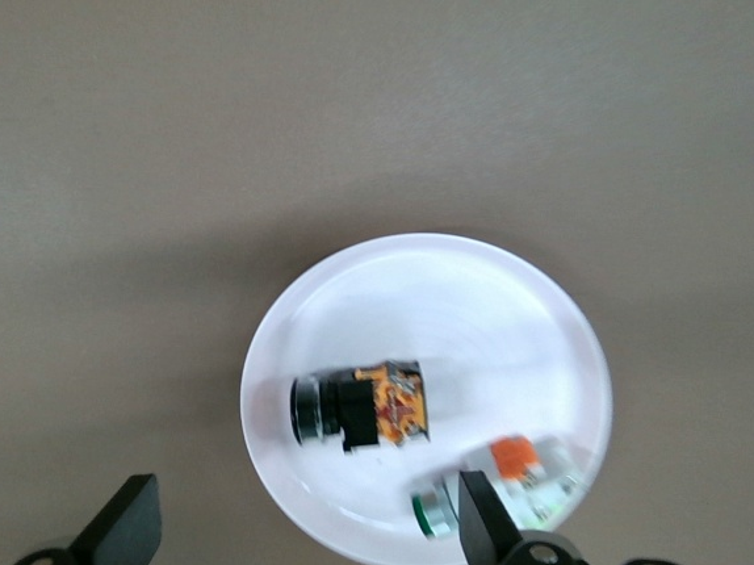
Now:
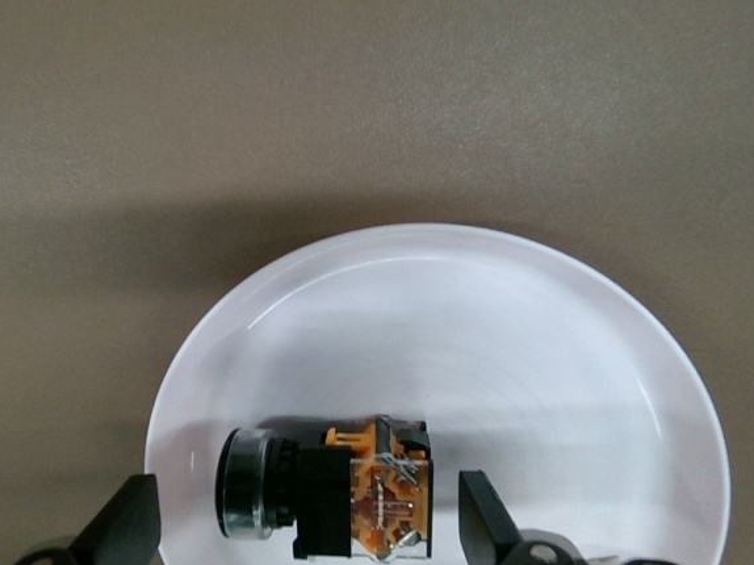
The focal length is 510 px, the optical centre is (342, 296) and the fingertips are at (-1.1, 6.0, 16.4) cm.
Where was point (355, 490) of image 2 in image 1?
[376, 402]
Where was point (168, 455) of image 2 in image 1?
[254, 401]
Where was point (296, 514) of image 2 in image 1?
[342, 424]
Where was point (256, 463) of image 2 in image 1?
[314, 396]
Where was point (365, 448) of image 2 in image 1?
[381, 378]
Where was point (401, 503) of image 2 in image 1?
[406, 407]
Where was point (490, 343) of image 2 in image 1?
[453, 304]
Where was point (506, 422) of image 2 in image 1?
[469, 354]
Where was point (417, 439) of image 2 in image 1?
[413, 369]
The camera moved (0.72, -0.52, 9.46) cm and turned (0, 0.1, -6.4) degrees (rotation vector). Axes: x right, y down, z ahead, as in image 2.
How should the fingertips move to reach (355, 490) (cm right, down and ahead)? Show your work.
Match in image 1: (376, 402)
Lens distortion: small
With the camera's turn undone = (376, 402) rotated by (0, -0.1, 6.4) degrees = (363, 405)
Shift in y = 405 - 490 = -85 px
Pixels from centre = 405 - 296 = 109 px
Depth = (focal length · move down - pixels from centre · move ahead) / shift = (510 · (-0.52) - 109 · 9.46) / (-85) = (-265.2 - 1031.14) / (-85) = -1296.34 / (-85) = 15.3 cm
Right of the camera = (x - centre x) · depth / focal length = (355 - 342) · 15.3 / 510 = 0.4 cm
Down from the camera = (y - centre y) · depth / focal length = (490 - 296) · 15.3 / 510 = 5.8 cm
From the fingertips = (right, down, depth) - fingertips = (0.4, 5.8, 15.3) - (-1.1, 6.0, 16.4) = (1.5, -0.2, -1.1) cm
Between the fingers? yes
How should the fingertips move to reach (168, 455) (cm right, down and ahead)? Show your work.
Match in image 1: (254, 401)
Lens distortion: small
With the camera's turn undone = (254, 401) rotated by (0, -0.1, 6.4) degrees = (242, 391)
Shift in x = 242 - 168 = 74 px
Pixels from centre = 242 - 342 = -100 px
Depth = (focal length · move right - pixels from centre · move ahead) / shift = (510 · 0.72 - (-100) · 9.46) / 74 = (367.2 - (-946)) / 74 = 1313.2 / 74 = 17.7 cm
Right of the camera = (x - centre x) · depth / focal length = (168 - 342) · 17.7 / 510 = -6.0 cm
Down from the camera = (y - centre y) · depth / focal length = (455 - 296) · 17.7 / 510 = 5.5 cm
From the fingertips = (right, down, depth) - fingertips = (-6.0, 5.5, 17.7) - (-1.1, 6.0, 16.4) = (-4.9, -0.5, 1.3) cm
Between the fingers? maybe
